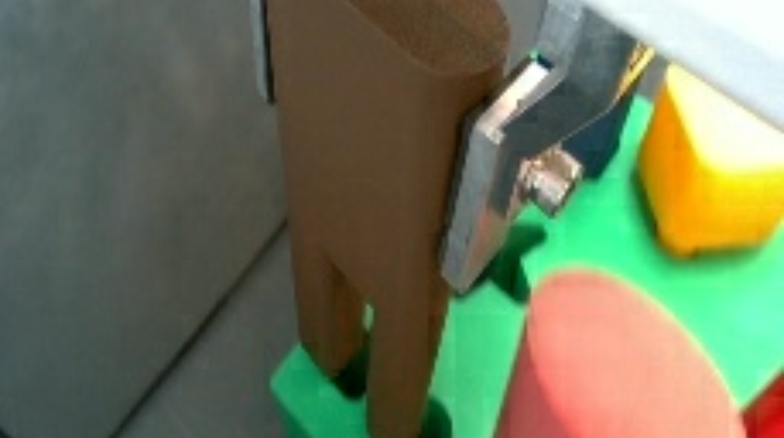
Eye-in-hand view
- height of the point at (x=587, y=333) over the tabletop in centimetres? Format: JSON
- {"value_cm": 15.0}
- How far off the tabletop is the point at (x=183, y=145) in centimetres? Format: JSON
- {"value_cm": 5.7}
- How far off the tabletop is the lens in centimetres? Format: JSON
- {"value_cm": 26.8}
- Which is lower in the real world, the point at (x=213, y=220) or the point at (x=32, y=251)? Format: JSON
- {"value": "point at (x=213, y=220)"}
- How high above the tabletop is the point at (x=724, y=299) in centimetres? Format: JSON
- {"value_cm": 5.0}
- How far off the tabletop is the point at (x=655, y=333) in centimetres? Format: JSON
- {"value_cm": 15.0}
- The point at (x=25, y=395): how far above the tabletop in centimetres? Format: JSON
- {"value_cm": 3.8}
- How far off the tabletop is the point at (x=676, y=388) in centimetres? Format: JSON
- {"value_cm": 15.0}
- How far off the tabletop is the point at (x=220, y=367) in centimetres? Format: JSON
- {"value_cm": 0.0}
